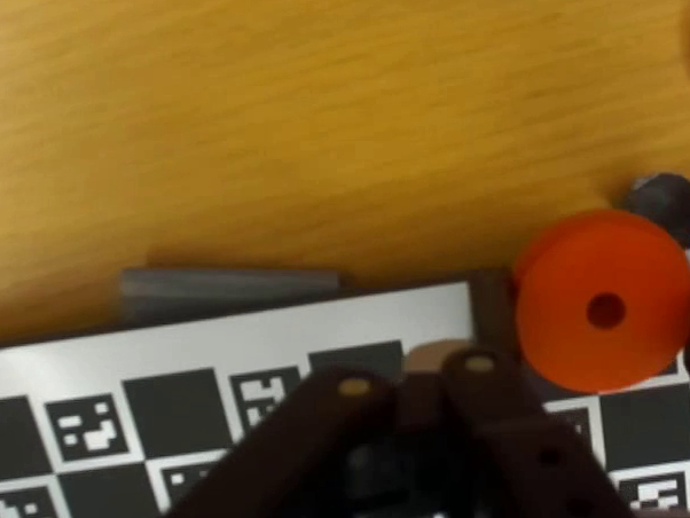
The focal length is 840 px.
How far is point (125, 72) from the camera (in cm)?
18.3
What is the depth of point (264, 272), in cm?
18.9
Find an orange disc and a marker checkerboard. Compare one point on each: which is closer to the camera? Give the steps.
Orange disc: pixel (606, 280), depth ≈ 16.1 cm
Marker checkerboard: pixel (13, 434), depth ≈ 18.1 cm
Comparison: 16.1 < 18.1
Closer to the camera: orange disc
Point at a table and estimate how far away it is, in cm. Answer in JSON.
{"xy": [59, 80], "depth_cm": 18.3}
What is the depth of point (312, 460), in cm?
10.2
